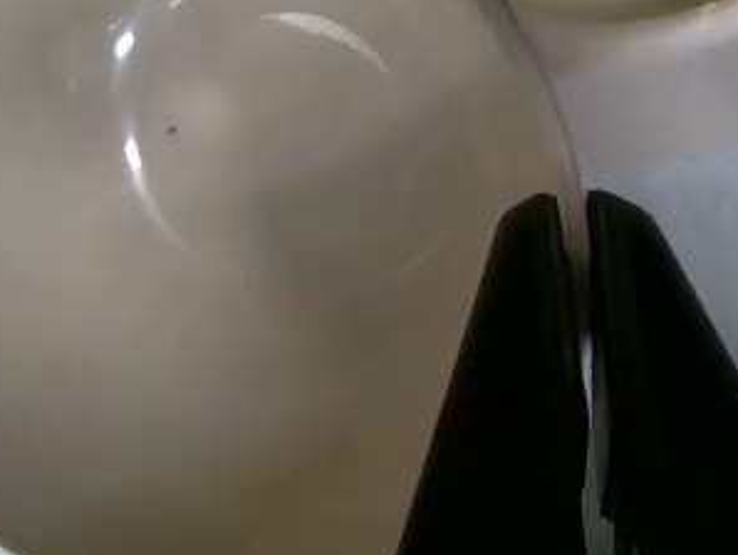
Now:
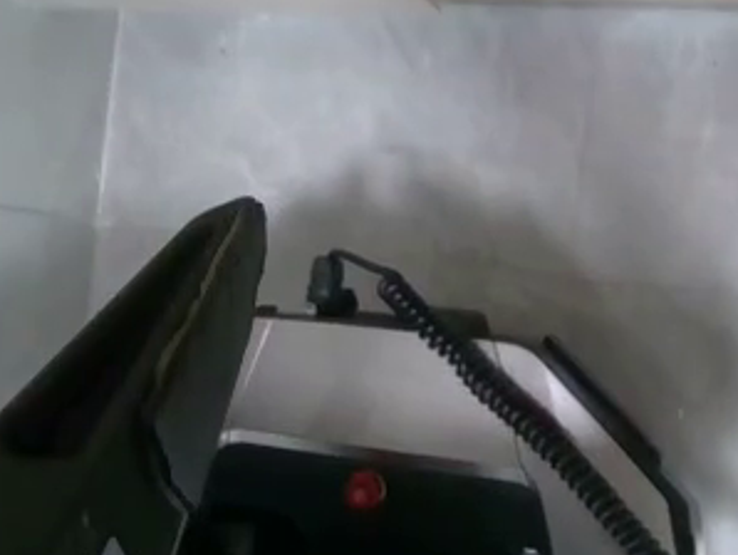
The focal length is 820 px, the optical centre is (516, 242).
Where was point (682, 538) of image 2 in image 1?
out of view
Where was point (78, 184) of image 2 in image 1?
hidden
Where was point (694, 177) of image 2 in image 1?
out of view
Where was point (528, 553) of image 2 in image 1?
out of view
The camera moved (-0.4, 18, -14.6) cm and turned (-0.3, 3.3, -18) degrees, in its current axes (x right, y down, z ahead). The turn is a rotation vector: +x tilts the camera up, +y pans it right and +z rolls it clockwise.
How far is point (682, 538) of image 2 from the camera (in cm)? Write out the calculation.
In image 1: out of view, so can't triangulate
Depth by eye ≈ 56.6 cm
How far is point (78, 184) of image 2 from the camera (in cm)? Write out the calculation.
In image 1: hidden, so can't triangulate
Depth by eye ≈ 92.0 cm
